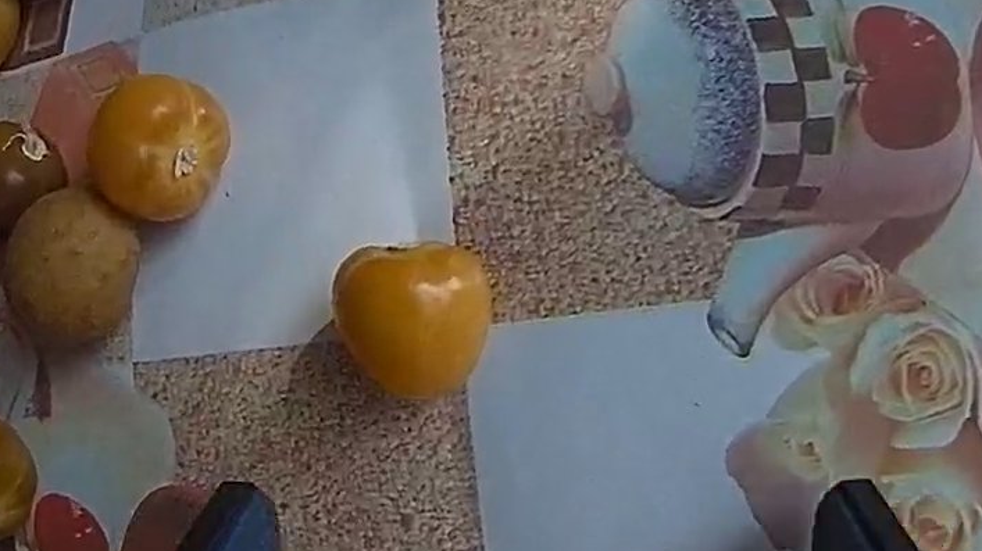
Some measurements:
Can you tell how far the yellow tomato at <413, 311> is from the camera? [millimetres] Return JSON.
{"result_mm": 118}
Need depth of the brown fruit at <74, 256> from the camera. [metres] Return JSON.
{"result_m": 0.125}
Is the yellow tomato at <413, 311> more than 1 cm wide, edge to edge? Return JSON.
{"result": true}
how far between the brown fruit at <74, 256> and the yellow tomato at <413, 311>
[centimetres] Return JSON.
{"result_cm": 6.0}
